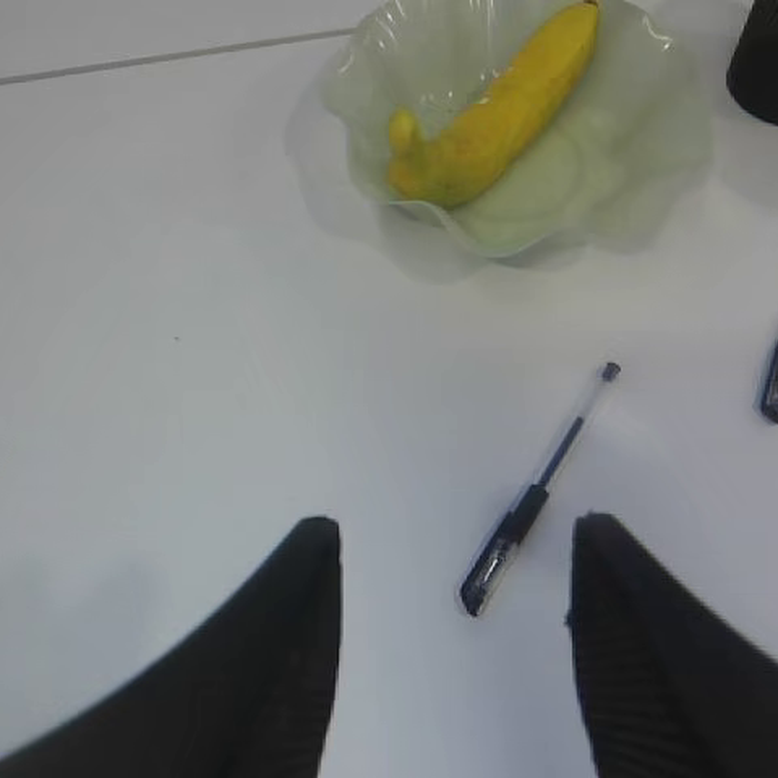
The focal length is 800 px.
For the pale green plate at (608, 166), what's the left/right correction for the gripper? right 9.7 centimetres
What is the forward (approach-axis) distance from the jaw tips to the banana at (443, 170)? around 33.5 centimetres
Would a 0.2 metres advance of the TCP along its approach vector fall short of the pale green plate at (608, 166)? yep
